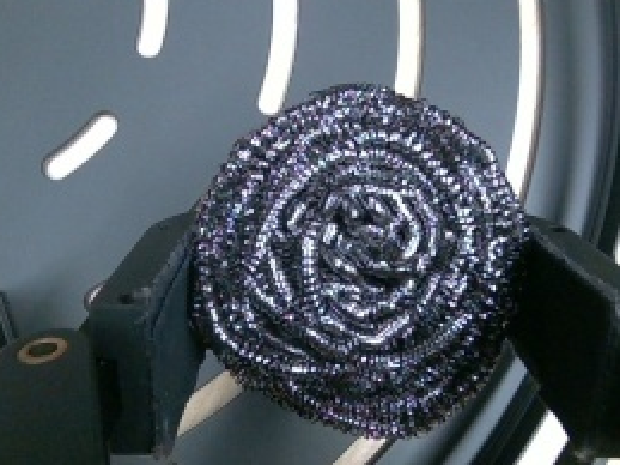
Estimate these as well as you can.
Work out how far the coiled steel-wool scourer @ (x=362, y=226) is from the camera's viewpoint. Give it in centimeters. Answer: 8.2cm
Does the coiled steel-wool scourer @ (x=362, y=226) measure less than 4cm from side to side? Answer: Nope
